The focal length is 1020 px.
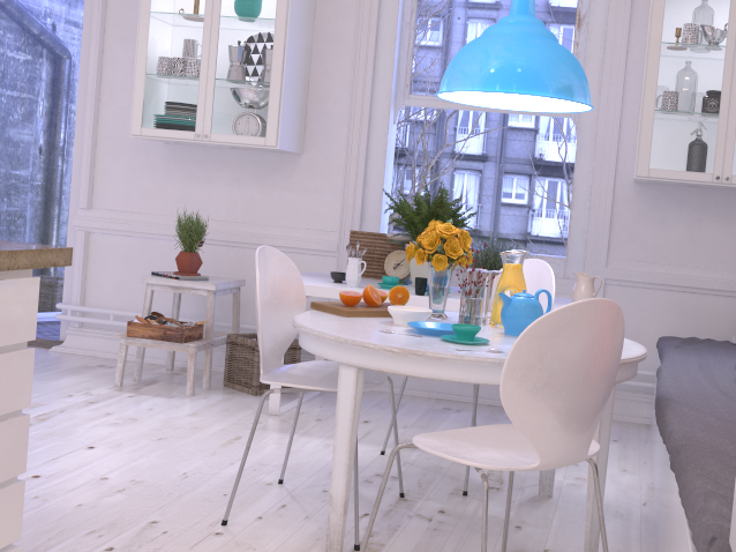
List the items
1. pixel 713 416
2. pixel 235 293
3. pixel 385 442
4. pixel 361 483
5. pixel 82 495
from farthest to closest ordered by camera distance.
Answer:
1. pixel 235 293
2. pixel 385 442
3. pixel 361 483
4. pixel 82 495
5. pixel 713 416

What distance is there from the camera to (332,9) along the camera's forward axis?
5558 millimetres

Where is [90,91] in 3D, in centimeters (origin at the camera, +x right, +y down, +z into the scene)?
(-156, -104, 593)

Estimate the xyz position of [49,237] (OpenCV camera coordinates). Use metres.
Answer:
(-2.10, -0.26, 6.97)

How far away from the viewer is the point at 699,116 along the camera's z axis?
4.72m

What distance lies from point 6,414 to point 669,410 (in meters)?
1.81

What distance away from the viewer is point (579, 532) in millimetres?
3318

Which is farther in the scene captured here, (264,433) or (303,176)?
(303,176)

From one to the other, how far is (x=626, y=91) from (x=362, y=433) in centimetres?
223

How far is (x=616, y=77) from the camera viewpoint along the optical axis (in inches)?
204

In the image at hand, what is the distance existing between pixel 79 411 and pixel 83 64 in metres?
2.35

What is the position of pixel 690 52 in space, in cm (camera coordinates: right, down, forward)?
(152, -106, 471)

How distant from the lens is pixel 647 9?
202 inches

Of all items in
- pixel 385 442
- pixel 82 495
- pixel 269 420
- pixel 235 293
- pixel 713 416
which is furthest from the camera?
pixel 235 293

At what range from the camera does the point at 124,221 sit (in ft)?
19.4

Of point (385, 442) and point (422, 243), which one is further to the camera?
point (385, 442)

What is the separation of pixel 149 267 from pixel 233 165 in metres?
0.76

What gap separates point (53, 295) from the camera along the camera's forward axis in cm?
705

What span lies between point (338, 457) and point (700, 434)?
3.32 feet

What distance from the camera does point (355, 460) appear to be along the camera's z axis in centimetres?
305

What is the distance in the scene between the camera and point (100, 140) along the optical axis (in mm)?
5947

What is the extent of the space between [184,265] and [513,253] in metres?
2.35

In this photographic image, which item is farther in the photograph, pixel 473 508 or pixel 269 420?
pixel 269 420
